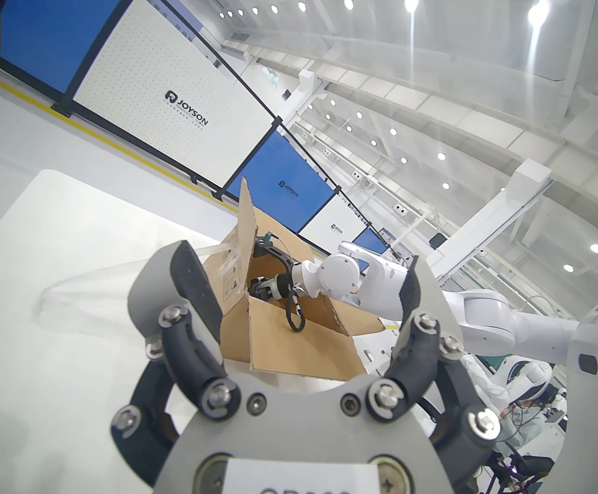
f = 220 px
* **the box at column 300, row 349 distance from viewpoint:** 35.8 cm
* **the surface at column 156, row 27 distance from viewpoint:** 157.1 cm
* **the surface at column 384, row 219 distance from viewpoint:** 805.8 cm
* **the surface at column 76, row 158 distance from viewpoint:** 142.6 cm
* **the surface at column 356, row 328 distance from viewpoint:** 58.8 cm
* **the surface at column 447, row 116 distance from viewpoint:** 684.8 cm
